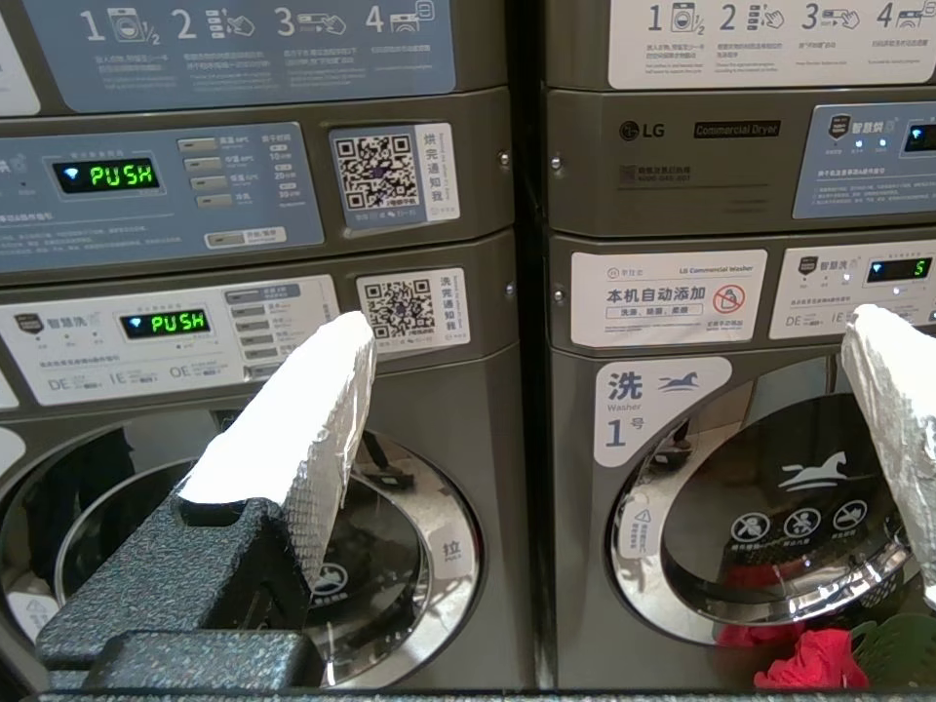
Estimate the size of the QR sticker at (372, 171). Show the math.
True span ≈ 6.4 cm
Edge pixels: (339, 175), (416, 168)
Apparent span = √((416 − 339)² + (175 − 168)²) = 77 px
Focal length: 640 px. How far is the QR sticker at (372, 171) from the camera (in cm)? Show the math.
Distance = focal length × true span ÷ apparent span = 640 × 6.4 ÷ 77 = 53.2 cm
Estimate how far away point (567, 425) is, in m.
0.730
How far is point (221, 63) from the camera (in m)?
0.466
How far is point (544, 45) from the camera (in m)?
0.525
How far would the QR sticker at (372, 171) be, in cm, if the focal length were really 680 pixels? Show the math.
Distance = focal length × true span ÷ apparent span = 680 × 6.4 ÷ 77 = 56.5 cm
